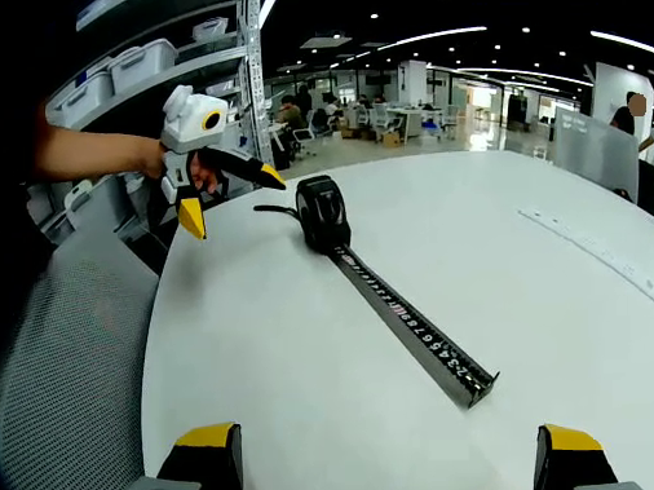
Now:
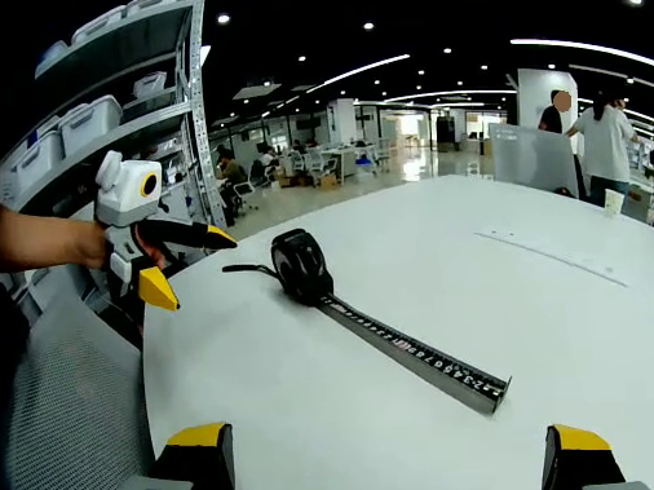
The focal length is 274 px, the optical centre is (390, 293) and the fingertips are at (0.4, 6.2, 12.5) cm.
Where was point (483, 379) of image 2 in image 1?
[469, 367]
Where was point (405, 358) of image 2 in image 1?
[397, 325]
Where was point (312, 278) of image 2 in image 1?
[328, 226]
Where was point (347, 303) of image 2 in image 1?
[358, 256]
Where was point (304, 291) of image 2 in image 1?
[318, 237]
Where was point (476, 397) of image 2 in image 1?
[456, 385]
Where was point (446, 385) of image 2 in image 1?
[429, 363]
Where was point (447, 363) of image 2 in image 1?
[437, 340]
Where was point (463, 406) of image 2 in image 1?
[440, 391]
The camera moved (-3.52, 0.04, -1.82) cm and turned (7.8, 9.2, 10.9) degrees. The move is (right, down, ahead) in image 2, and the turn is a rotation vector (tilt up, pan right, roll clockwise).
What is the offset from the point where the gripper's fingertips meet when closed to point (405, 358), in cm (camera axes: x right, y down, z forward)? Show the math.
Same point in image 1: (397, 325)
Lens distortion: small
Without the rotation = (397, 325) rotated by (-7.8, -9.2, -10.9) degrees = (362, 366)
Disparity in x = 362 − 405 = -43 px
Pixels from centre = 362 − 390 = -28 px
Depth = (focal length × move right − pixels from centre × move ahead) ÷ disparity = (274 × (-3.52) − (-28) × (-1.82)) ÷ (-43) = (-964.48 − 50.96) ÷ (-43) = -1015.44 ÷ (-43) = 23.6 cm
Right of the camera ≈ 1.3 cm
Down from the camera ≈ 5.8 cm
Offset = (right, down, depth) − fingertips = (1.3, 5.8, 23.6) − (0.4, 6.2, 12.5) = (0.9, -0.4, 11.1) cm
Between the fingers? no
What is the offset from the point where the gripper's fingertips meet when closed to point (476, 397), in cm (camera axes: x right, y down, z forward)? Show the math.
Same point in image 1: (456, 385)
Lens distortion: small
Without the rotation = (456, 385) rotated by (-7.8, -9.2, -10.9) degrees = (433, 414)
Disparity in x = 433 − 476 = -43 px
Pixels from centre = 433 − 390 = 43 px
Depth = (focal length × move right − pixels from centre × move ahead) ÷ disparity = (274 × (-3.52) − 43 × (-1.82)) ÷ (-43) = (-964.48 − (-78.26)) ÷ (-43) = -886.22 ÷ (-43) = 20.6 cm
Right of the camera ≈ 7.1 cm
Down from the camera ≈ 8.6 cm
Offset = (right, down, depth) − fingertips = (7.1, 8.6, 20.6) − (0.4, 6.2, 12.5) = (6.7, 2.4, 8.1) cm
Between the fingers? no
